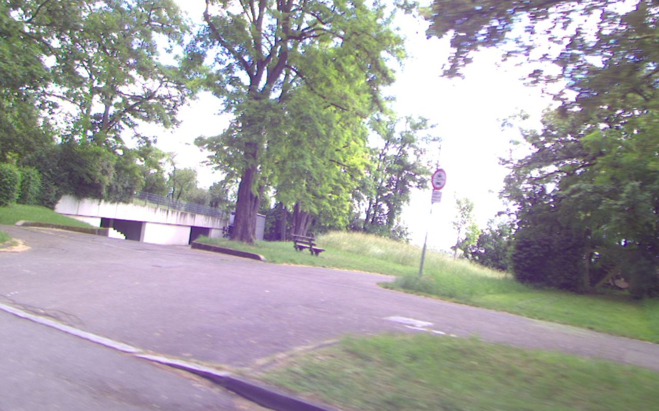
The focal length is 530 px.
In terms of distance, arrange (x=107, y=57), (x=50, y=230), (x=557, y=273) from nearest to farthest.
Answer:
(x=107, y=57) < (x=50, y=230) < (x=557, y=273)

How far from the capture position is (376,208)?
57.5 meters

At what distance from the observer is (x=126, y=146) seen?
40.7 metres

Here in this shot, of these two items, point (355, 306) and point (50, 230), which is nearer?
point (355, 306)

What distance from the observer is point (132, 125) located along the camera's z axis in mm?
41344

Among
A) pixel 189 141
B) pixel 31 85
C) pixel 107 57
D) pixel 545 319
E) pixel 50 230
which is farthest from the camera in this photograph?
pixel 189 141

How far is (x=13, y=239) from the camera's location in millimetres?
12012

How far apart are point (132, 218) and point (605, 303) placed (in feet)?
113

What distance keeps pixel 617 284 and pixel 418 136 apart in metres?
39.6

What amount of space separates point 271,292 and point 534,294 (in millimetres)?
10833

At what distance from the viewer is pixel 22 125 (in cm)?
3676

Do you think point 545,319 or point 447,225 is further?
point 447,225

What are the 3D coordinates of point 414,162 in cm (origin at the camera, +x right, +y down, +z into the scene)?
(934, -444, 5809)

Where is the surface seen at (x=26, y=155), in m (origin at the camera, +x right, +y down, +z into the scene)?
(-17.87, -2.84, 31.54)

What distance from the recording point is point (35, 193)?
28.7 meters

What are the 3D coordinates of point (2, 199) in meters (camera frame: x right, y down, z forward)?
(-15.35, -0.29, 25.09)

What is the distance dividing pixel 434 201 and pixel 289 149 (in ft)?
29.6

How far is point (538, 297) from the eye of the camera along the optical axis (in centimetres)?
1617

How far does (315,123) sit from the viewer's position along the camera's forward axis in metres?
19.9

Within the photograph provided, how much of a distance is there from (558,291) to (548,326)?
33.2 ft

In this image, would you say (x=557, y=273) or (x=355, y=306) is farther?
(x=557, y=273)

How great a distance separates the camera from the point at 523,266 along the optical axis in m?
21.0

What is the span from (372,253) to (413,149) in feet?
115
